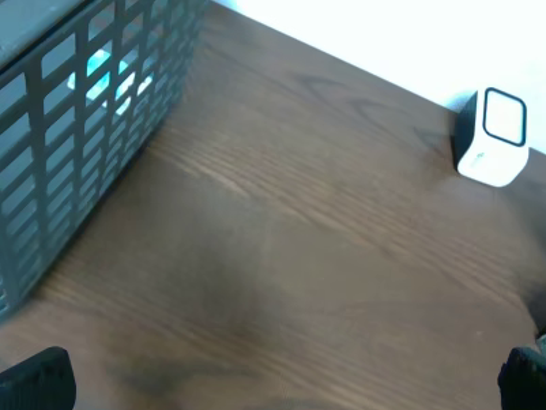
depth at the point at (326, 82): 66.7 centimeters
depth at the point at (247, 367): 38.2 centimeters
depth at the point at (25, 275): 32.0 centimeters
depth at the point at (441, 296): 49.2 centimeters
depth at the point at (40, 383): 8.6 centimeters
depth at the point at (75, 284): 38.2 centimeters
